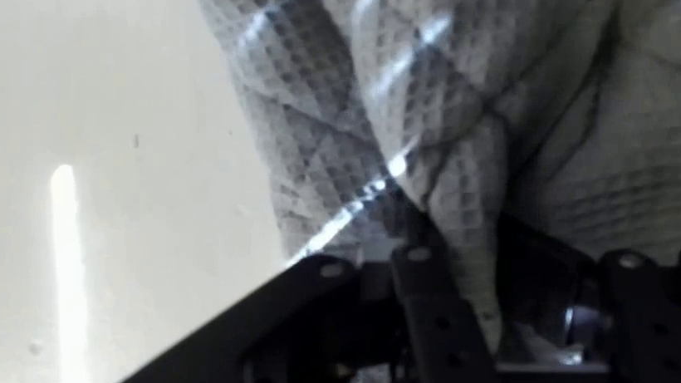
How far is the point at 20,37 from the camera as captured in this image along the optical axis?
19.2 centimetres

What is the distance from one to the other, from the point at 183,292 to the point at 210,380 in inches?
4.19

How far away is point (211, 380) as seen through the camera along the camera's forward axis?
9.1 cm

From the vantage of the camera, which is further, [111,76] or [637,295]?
[111,76]

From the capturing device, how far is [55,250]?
19.7 cm

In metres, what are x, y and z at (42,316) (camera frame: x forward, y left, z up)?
(0.199, 0.097, -0.041)

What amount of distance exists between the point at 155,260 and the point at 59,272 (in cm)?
3.3

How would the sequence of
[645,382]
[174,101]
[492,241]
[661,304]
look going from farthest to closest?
[174,101] > [492,241] > [661,304] > [645,382]

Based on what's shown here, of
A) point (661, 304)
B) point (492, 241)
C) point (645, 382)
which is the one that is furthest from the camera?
point (492, 241)

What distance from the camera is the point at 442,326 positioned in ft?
0.317

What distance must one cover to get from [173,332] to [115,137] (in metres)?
0.064

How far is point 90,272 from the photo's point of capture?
7.70 inches

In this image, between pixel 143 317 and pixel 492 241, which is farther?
pixel 143 317

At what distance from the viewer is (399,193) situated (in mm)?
149

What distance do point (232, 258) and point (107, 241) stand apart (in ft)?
0.136

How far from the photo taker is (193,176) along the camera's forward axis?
0.189 m

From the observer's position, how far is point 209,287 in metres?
0.191

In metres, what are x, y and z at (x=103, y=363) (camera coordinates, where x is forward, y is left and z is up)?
(0.198, 0.077, -0.055)

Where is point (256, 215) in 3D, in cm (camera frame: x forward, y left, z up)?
(18.7, 2.6, -0.7)

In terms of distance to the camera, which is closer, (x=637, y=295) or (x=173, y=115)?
(x=637, y=295)

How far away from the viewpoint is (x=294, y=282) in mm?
116

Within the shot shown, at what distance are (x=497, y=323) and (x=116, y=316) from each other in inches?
4.77

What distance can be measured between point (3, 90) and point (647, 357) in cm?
19.3
